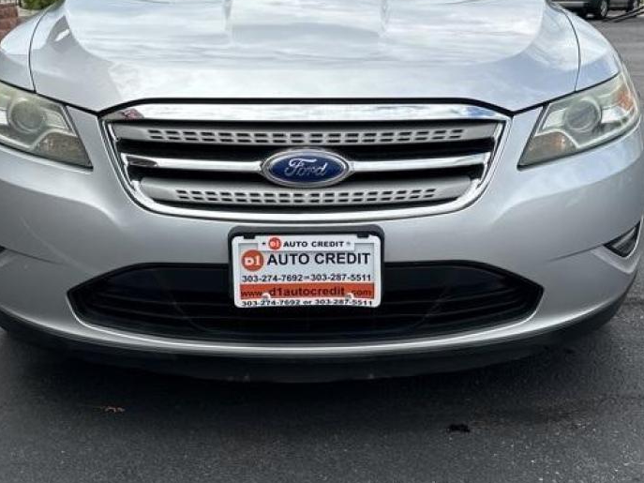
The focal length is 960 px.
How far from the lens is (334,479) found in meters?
2.51

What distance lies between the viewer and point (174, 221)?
7.92ft

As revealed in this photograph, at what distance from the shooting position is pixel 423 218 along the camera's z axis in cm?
243

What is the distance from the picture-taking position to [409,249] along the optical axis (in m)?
2.42

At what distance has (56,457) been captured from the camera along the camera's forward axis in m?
2.62

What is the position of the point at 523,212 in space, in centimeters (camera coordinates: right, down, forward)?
(52, -8, 249)

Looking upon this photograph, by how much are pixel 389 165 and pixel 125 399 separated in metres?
1.13

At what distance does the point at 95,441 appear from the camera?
2.71m

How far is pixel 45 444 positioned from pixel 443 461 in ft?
3.60

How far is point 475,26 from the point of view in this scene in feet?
9.52

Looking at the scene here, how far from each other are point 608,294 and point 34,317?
1.60 meters

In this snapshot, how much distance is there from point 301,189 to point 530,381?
3.67 ft

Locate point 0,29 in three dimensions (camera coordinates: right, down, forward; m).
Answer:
(-5.29, -3.49, 15.75)

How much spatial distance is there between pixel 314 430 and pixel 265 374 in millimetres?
320

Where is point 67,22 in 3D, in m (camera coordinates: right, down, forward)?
(-0.80, -0.69, 3.01)

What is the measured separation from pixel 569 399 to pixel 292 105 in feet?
4.18

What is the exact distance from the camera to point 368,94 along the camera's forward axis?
8.11ft

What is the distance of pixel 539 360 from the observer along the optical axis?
3203 millimetres
